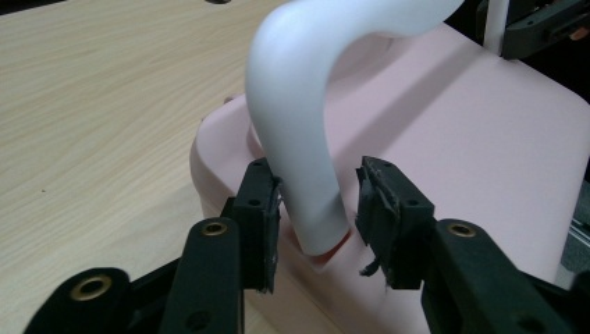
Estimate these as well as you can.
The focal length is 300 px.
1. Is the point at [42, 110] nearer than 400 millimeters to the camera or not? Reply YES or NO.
YES
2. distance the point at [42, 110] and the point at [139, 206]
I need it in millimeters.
about 151 millimeters
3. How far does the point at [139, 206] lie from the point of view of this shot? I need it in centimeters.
about 25.8 centimeters
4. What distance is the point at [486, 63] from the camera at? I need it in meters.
about 0.201 meters
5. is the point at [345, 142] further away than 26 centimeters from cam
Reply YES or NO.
NO
